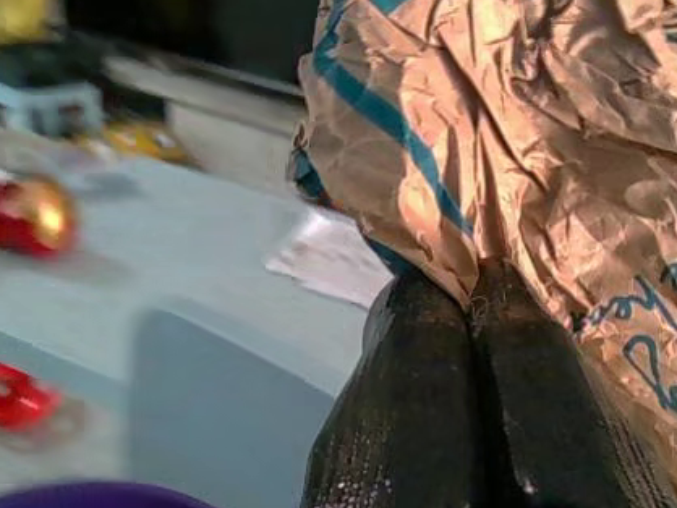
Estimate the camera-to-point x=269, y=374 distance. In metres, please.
0.47
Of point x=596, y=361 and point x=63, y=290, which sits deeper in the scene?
point x=63, y=290
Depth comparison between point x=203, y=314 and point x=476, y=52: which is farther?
point x=203, y=314
